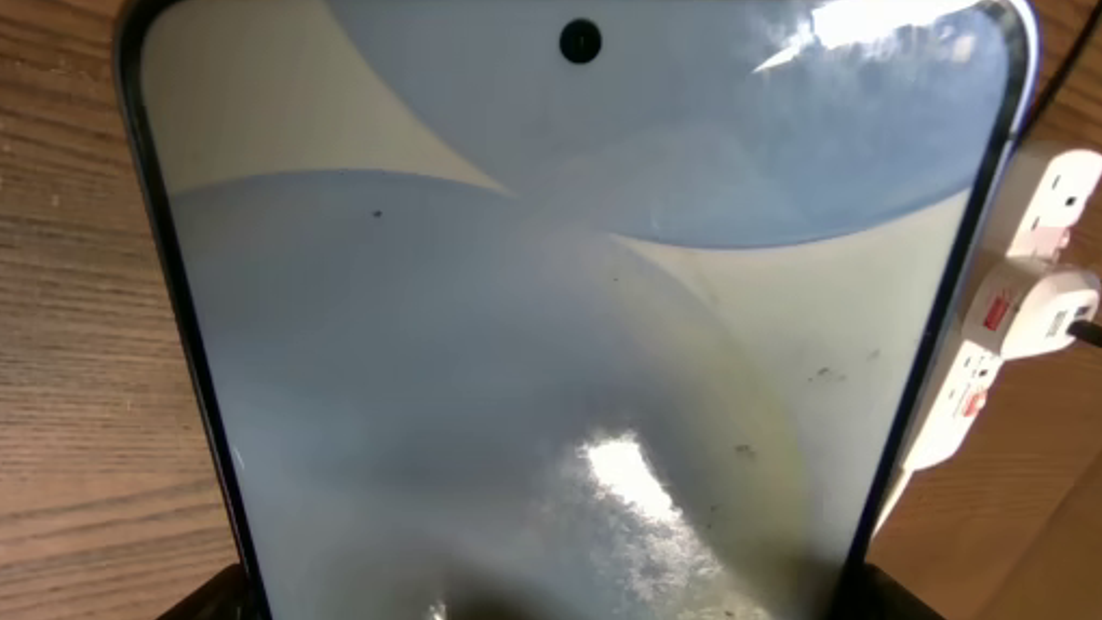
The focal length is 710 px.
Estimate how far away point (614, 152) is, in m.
0.06
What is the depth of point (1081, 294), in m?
0.36
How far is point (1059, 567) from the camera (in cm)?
70.0
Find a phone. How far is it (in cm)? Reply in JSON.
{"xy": [567, 208], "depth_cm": 6.6}
